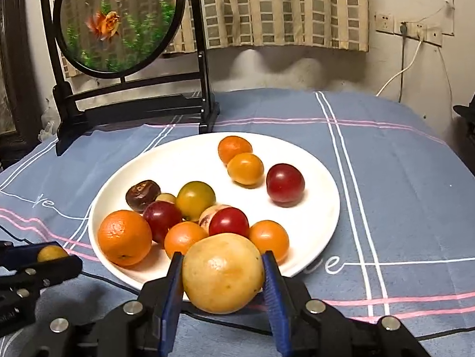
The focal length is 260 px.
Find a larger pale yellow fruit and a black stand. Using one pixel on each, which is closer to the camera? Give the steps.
Larger pale yellow fruit: pixel (223, 274), depth ≈ 10.5 cm
Black stand: pixel (129, 101), depth ≈ 49.4 cm
Depths: 10.5 < 49.4
Closer to the camera: larger pale yellow fruit
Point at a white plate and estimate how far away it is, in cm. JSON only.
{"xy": [316, 214], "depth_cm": 23.8}
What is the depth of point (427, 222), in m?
0.204
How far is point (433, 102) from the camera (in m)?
0.819
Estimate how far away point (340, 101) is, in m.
0.479
